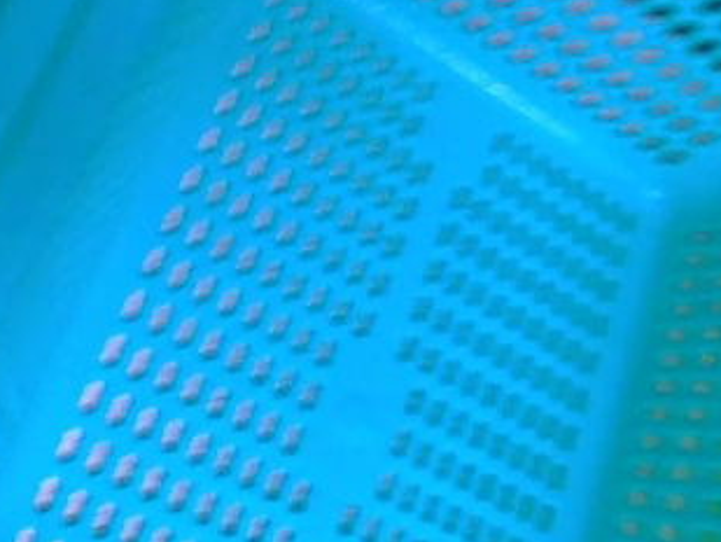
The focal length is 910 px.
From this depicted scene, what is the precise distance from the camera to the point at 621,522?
0.322 m

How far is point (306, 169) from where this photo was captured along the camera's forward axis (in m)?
0.304

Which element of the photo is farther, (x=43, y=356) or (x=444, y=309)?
(x=444, y=309)

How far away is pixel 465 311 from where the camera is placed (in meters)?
0.324

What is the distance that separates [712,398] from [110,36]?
0.243 m

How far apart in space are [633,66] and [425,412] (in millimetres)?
143

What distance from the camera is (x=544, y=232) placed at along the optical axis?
34.9cm

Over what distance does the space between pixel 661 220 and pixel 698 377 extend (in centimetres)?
7.0

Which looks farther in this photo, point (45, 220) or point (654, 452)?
point (654, 452)

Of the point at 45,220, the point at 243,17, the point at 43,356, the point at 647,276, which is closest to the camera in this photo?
the point at 45,220

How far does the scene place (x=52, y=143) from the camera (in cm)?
16.1

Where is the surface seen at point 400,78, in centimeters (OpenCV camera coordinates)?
(1.3, -6.9, 33.2)

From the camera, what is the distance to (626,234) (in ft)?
1.209

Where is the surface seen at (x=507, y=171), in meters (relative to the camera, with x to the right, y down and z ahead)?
(0.053, -0.036, 0.347)

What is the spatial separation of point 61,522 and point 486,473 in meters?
0.145

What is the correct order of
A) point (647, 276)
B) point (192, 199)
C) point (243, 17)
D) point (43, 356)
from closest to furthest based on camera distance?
point (43, 356) < point (192, 199) < point (243, 17) < point (647, 276)

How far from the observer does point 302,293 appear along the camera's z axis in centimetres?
29.4

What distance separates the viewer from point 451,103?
0.339 m

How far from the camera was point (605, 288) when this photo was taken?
35.8cm

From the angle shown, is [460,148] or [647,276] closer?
[460,148]

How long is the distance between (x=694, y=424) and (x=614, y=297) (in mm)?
57

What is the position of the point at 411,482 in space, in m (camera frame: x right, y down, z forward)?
(0.016, 0.069, 0.300)

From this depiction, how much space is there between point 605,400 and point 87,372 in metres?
0.192
